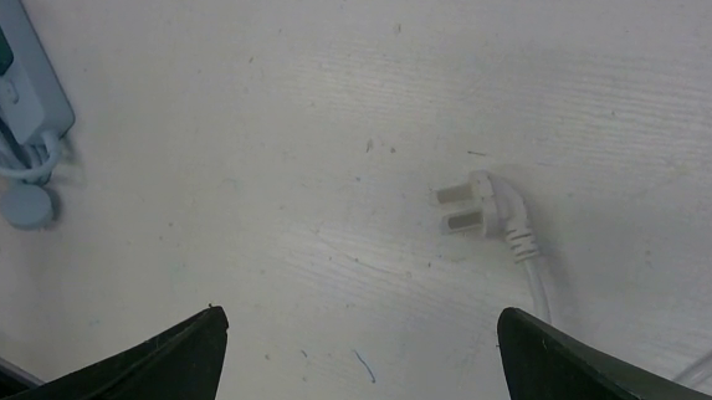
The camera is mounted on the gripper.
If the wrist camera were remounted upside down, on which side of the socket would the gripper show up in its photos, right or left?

left

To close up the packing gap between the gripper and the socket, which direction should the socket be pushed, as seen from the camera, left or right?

right

